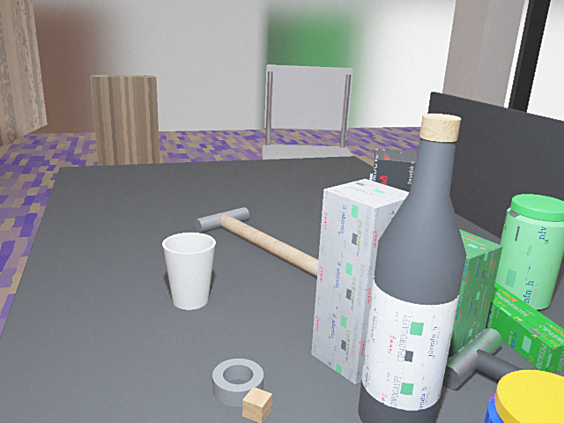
| camera depth of the jar at (533, 248) | 67.6 centimetres |
| camera depth of the bottle at (415, 289) | 41.7 centimetres |
| camera depth of the cube at (256, 404) | 48.3 centimetres |
| camera depth of the hammer at (256, 238) | 86.4 centimetres |
| camera depth of point (289, 358) | 58.7 centimetres |
